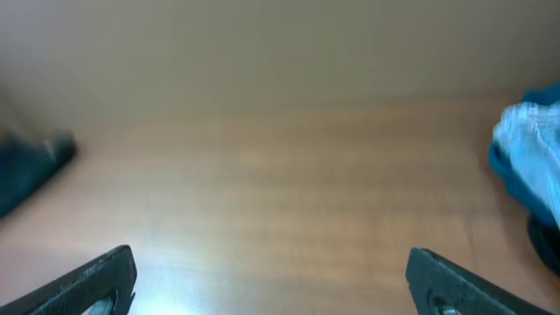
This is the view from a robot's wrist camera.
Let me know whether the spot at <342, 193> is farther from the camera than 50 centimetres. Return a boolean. false
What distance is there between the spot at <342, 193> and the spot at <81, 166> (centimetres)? 62 centimetres
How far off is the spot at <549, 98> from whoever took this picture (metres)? 0.44 metres
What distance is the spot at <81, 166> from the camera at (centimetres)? 67 centimetres
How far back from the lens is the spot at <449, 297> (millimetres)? 74 millimetres
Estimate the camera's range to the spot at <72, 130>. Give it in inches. 34 inches
